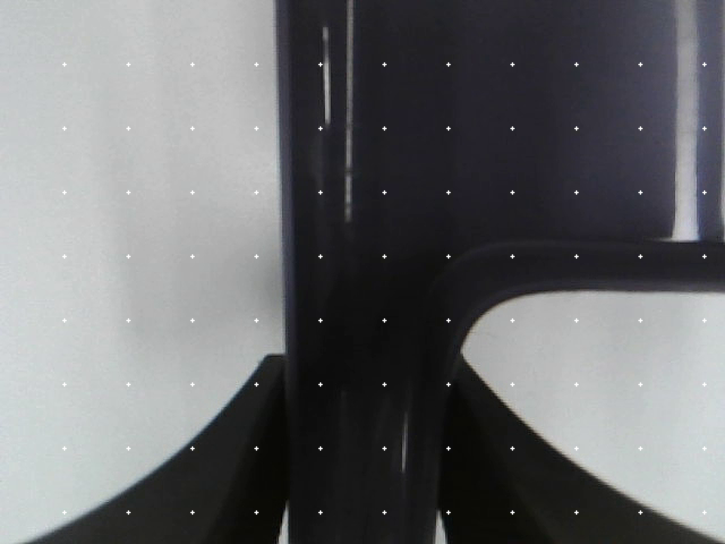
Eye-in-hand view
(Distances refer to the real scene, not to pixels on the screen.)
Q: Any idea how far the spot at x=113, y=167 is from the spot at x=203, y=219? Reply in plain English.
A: Straight line: 3 cm.
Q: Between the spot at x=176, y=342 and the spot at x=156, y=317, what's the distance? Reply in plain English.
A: Looks like 1 cm.
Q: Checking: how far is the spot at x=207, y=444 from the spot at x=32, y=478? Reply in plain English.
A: roughly 14 cm
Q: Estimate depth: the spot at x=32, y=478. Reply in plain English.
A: 18 cm.
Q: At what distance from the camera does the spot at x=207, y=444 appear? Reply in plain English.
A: Roughly 8 cm from the viewpoint.
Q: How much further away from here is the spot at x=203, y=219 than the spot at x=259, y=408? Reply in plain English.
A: Approximately 7 cm.
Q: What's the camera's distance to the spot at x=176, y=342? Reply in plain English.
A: The camera is 17 cm from the spot at x=176, y=342.
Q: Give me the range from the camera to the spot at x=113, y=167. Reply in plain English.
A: The camera is 16 cm from the spot at x=113, y=167.
